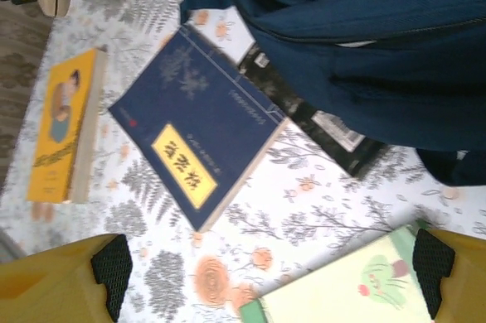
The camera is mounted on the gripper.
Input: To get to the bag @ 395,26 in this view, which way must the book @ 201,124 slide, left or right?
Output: right
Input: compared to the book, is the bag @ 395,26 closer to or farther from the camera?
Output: closer
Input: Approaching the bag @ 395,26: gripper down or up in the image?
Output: up
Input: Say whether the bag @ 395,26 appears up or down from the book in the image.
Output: up
